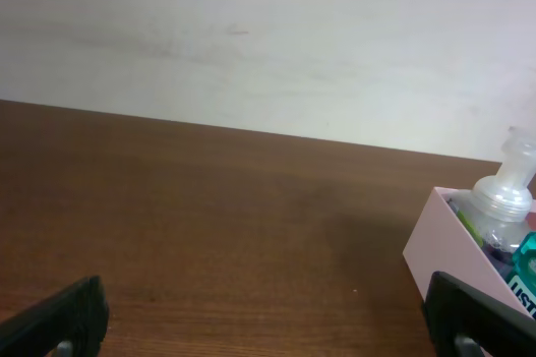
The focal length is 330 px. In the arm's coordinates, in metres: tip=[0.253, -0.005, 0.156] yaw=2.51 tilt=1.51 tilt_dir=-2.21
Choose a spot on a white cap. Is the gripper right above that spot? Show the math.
White cap: pixel (502, 198)
Spot straight below the gripper: below the picture
Error right in the picture ≈ 0.197 m
Error up in the picture ≈ 0.154 m
Picture right, in the arm's axes = (cos(yaw), sin(yaw)) = (cos(2.51), sin(2.51)) = (-0.807, 0.590)
Picture up, in the arm's axes = (-sin(yaw), cos(yaw)) = (-0.590, -0.807)
Move = error right · picture right + error up · picture up = 0.197 · (-0.807, 0.590) + 0.154 · (-0.590, -0.807) = (-0.250, -0.008) m
New position = tip + move = (0.253, -0.005) + (-0.250, -0.008) = (0.003, -0.013) m
Distance to move = √((-0.250)² + (-0.008)²) = 0.250 m
Lined up (within 0.02 m)? 0.250 ≥ 0.02, so no
